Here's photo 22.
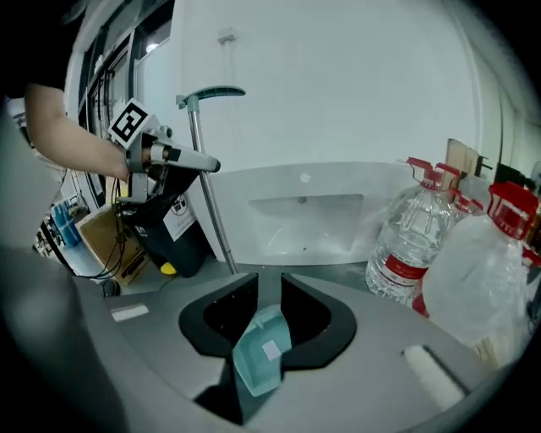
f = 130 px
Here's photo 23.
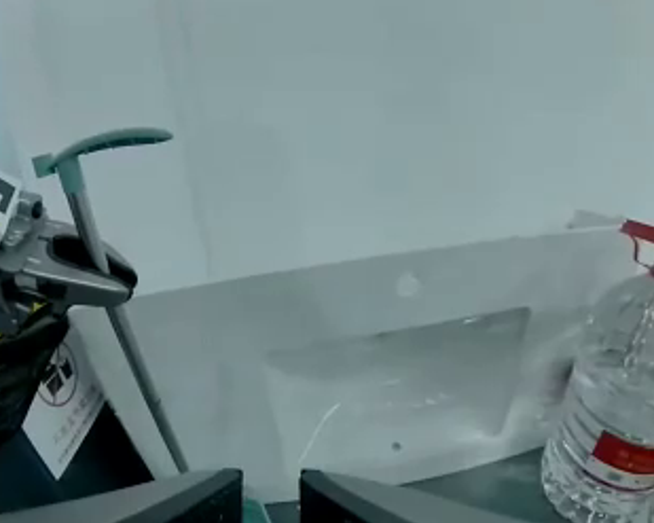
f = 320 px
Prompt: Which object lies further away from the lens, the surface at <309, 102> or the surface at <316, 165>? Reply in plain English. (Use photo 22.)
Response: Out of the surface at <309, 102> and the surface at <316, 165>, the one further from the camera is the surface at <309, 102>.

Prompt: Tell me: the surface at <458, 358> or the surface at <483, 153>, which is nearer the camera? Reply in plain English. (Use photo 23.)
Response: Looking at the surface at <458, 358> and the surface at <483, 153>, what sits nearer the lens is the surface at <458, 358>.

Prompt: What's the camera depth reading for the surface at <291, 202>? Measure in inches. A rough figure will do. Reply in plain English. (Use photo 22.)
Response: The distance between the lens and the surface at <291, 202> is 18 inches.

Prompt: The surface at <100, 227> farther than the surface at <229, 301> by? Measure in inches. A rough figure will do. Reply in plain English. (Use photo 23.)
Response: The range offset of the surface at <100, 227> beyond the surface at <229, 301> is 5 inches.

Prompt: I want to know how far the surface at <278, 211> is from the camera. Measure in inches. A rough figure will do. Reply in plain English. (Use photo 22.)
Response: The distance from the camera to the surface at <278, 211> is 19 inches.

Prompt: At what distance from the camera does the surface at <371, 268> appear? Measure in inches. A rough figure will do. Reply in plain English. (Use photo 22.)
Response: The camera sees the surface at <371, 268> at a depth of 18 inches.

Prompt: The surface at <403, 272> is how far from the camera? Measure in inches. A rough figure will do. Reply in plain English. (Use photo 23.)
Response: The scene depth at the surface at <403, 272> is 17 inches.

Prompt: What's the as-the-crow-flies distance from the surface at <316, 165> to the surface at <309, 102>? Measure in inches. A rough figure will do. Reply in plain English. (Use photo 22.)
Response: The estimated distance from the surface at <309, 102> to the surface at <316, 165> is 13 inches.

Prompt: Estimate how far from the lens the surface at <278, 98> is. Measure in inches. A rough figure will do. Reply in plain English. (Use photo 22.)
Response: The surface at <278, 98> appears at a camera distance of 18 inches.

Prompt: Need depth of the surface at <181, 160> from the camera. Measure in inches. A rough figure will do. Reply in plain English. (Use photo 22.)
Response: The picture puts the surface at <181, 160> at a depth of 6 inches.

